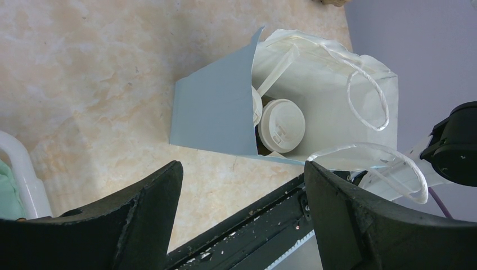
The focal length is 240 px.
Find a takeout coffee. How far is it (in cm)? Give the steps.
Position in the image: (281, 125)
Endpoints: (274, 151), (289, 101)
Span in the image = √((289 - 274)² + (151 - 101)²) = 52 px
Physical span ≈ 8.7 cm
Distance from the camera = focal length · physical span / span in the image = 240 · 8.7 / 52 = 40.2 cm
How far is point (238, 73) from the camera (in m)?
0.232
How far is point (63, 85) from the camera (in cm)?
34.1
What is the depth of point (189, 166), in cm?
44.2
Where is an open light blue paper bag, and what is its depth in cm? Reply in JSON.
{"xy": [214, 112], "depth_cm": 27.5}
